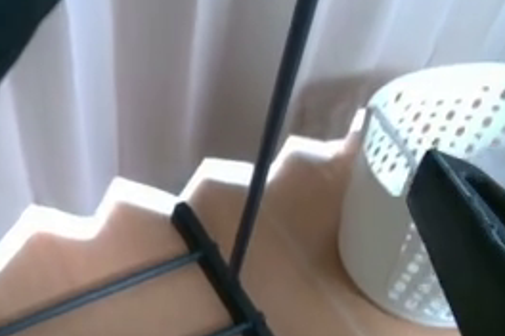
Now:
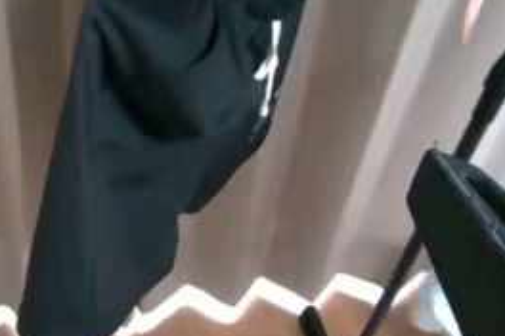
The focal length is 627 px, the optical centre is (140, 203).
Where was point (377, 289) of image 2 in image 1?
[248, 166]
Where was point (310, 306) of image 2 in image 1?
[180, 202]
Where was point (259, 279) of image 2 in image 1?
[114, 181]
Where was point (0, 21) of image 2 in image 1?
out of view
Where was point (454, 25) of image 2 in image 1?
out of view
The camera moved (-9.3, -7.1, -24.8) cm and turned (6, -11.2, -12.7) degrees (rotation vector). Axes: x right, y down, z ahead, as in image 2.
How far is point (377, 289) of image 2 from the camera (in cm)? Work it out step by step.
Same point in image 1: (248, 166)
Lens distortion: small
Corrected for the turn = (248, 166) rotated by (-6, 11.2, 12.7) degrees = (378, 271)
Shift in y = 271 − 289 = -18 px
Pixels from centre = 271 − 203 = 68 px
Depth = (focal length × move down − pixels from centre × move ahead) ÷ shift = (627 × (-7.1) − 68 × (-24.8)) ÷ (-18) = (-4451.7 − (-1686.4)) ÷ (-18) = -2765.3 ÷ (-18) = 153.6 cm
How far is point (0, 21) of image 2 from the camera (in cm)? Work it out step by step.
Same point in image 1: out of view, so can't triangulate
Estimated depth ≈ 82.4 cm
